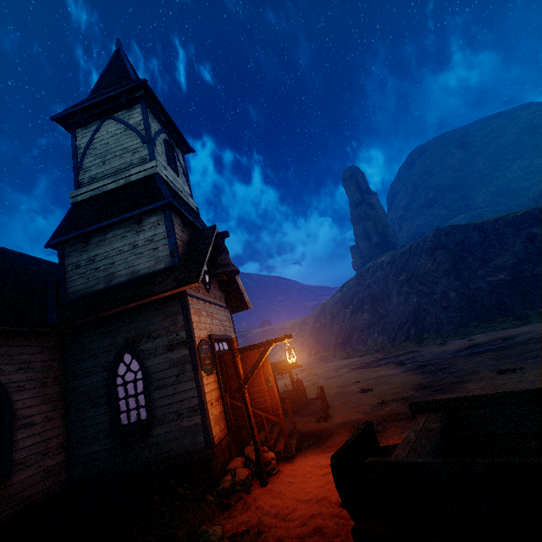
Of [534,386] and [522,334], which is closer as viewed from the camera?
[534,386]

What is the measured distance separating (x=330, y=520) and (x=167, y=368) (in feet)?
16.2

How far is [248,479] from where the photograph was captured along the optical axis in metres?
6.18

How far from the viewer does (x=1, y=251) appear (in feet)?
37.3

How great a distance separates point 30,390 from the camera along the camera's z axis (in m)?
6.83

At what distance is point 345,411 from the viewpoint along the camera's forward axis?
407 inches

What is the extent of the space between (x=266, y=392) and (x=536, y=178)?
92.5m

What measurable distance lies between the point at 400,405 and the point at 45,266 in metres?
16.2

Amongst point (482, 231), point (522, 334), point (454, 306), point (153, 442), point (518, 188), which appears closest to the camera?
point (153, 442)

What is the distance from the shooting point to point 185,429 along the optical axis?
6824mm

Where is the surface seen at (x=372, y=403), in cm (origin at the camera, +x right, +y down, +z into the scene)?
(387, 507, 1036)

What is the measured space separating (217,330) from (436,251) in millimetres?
36412

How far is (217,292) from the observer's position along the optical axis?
10.8 metres

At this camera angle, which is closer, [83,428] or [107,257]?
[83,428]

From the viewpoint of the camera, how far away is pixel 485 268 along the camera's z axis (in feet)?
88.4

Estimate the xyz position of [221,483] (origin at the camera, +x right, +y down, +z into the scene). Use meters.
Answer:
(-1.16, 5.00, 6.36)

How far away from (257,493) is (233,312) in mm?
7060

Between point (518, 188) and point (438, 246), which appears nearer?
point (438, 246)

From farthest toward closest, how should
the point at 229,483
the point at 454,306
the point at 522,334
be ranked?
1. the point at 454,306
2. the point at 522,334
3. the point at 229,483

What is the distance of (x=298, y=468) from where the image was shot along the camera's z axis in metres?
6.49

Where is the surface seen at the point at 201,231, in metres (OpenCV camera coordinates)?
(-2.58, -1.47, 10.15)

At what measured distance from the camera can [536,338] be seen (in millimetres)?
13508

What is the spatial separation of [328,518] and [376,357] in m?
21.5
